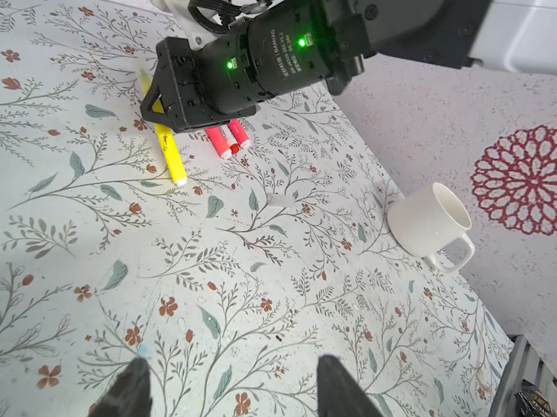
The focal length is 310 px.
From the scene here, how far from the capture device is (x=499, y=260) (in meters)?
0.63

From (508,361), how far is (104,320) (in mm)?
616

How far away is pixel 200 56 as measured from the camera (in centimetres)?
24.3

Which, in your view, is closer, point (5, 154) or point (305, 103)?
point (5, 154)

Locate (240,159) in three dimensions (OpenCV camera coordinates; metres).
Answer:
(-0.055, -0.063, 0.419)

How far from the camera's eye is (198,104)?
24.5cm

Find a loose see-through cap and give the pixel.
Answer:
(280, 200)

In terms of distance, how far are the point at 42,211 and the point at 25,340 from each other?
96 mm

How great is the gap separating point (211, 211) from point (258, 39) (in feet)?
0.61

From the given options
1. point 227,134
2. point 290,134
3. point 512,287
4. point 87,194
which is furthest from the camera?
point 512,287

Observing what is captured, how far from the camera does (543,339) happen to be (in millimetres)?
617

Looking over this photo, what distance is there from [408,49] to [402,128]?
0.56 m

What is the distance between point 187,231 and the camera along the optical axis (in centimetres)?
31.1

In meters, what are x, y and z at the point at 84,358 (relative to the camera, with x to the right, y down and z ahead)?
(-0.138, 0.099, 0.208)

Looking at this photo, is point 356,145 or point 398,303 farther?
point 356,145

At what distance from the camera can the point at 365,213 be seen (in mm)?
540

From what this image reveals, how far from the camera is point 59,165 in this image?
0.26 meters

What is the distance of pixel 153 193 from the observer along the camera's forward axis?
0.31m
